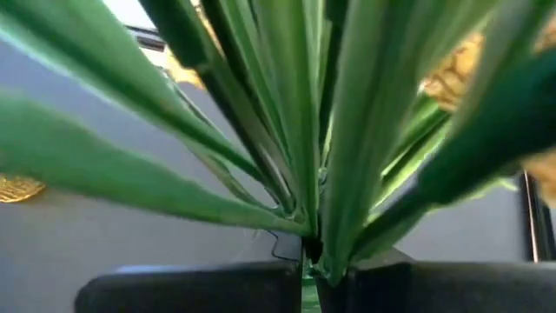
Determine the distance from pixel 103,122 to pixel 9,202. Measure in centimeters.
11.3
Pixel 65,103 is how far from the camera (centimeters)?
32.4
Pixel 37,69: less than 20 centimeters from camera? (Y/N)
N
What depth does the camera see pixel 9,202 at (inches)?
10.7
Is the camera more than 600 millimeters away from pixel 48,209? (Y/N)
N
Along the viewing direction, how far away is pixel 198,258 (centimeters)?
26.1
